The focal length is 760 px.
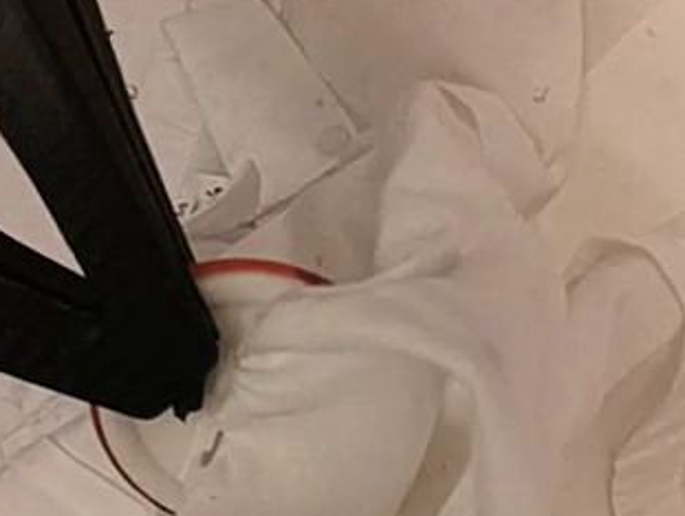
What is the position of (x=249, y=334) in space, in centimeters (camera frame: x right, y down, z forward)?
(-1.2, 1.0, 9.7)

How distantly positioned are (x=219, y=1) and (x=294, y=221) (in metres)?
0.121

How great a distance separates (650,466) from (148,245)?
0.183m

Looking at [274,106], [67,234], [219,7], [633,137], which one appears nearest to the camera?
[67,234]

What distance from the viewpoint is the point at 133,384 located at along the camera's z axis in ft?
0.308

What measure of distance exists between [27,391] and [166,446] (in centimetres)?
18.5

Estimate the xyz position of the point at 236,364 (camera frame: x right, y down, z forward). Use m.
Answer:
(-0.014, 0.014, 0.098)

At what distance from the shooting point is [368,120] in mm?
258

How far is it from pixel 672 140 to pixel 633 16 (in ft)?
0.142

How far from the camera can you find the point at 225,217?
25.7 cm

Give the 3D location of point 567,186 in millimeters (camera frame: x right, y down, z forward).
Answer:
(69, -22, 227)

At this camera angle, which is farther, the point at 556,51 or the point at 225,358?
the point at 556,51

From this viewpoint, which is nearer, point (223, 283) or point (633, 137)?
point (223, 283)

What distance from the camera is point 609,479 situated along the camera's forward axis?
21.2 cm

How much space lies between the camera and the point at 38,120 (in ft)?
0.245

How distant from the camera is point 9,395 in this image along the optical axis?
26.0cm

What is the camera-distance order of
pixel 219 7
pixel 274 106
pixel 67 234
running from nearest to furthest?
pixel 67 234 → pixel 274 106 → pixel 219 7

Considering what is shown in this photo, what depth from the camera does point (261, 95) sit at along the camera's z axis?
0.902 feet

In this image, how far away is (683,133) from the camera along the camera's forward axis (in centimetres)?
22.2

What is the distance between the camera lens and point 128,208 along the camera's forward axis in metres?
0.083

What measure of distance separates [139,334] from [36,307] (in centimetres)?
1.3

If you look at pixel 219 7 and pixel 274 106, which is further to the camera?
pixel 219 7

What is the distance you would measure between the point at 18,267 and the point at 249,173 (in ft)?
0.581
